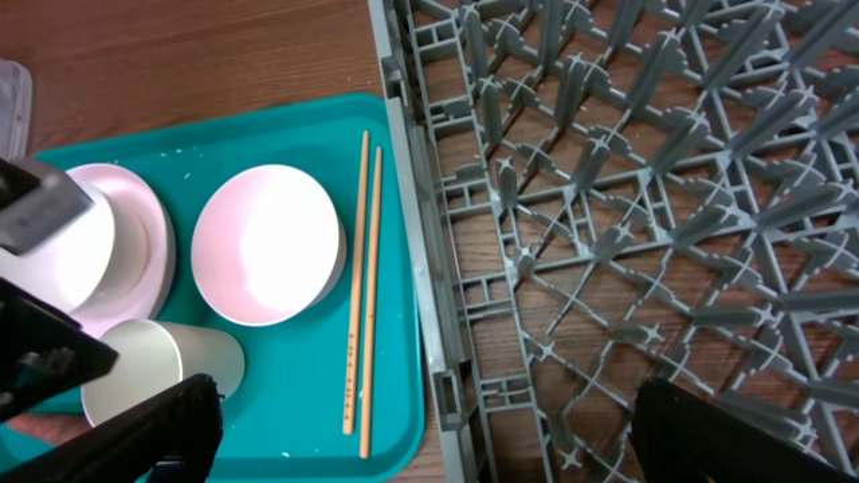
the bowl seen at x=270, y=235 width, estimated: 5 inches
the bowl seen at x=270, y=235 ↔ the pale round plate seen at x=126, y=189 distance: 6 inches
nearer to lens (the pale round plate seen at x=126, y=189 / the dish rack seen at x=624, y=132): the dish rack
